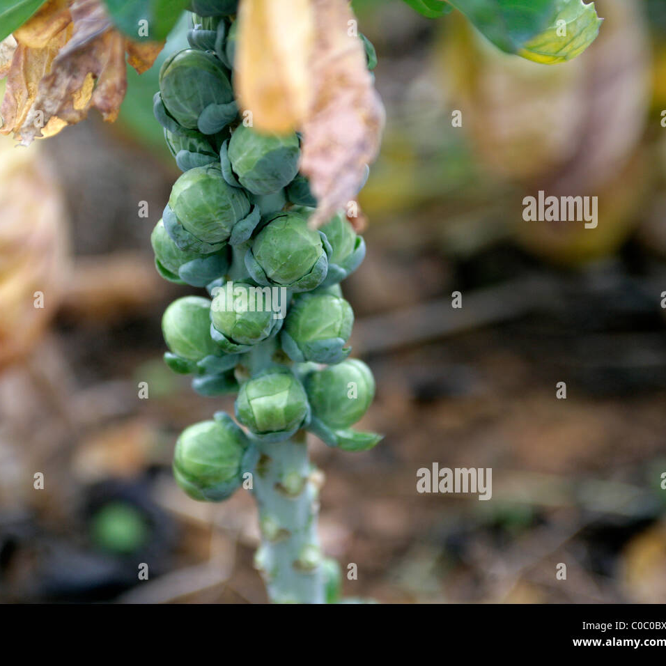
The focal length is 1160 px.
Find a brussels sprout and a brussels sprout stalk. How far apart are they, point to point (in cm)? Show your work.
Brussels sprout: pixel (208, 212), depth ≈ 44.5 cm
Brussels sprout stalk: pixel (260, 317), depth ≈ 45.5 cm
Offset across the image ≈ 4.5 cm
Depth offset = 45.5 - 44.5 = 1.0 cm
Distance = √(offset across the image² + depth offset²) = √(4.5² + 1.0²) = 4.6 cm
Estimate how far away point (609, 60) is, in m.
0.99
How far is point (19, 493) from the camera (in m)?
0.90
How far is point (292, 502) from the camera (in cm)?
49.6
